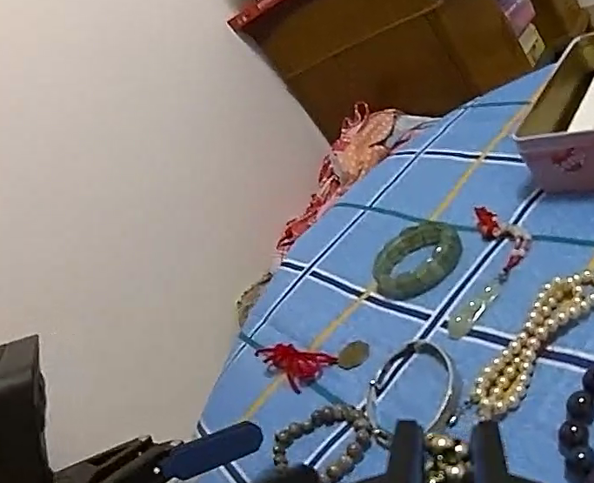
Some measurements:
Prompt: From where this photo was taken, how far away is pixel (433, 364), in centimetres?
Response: about 29.4 centimetres

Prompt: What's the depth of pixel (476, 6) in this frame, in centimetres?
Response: about 124.8 centimetres

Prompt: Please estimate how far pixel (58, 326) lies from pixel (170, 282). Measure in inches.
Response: about 12.2 inches

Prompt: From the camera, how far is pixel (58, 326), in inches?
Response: about 43.8 inches

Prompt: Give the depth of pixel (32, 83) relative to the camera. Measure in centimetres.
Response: about 111.3 centimetres

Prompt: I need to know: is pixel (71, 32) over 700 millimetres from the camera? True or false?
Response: true

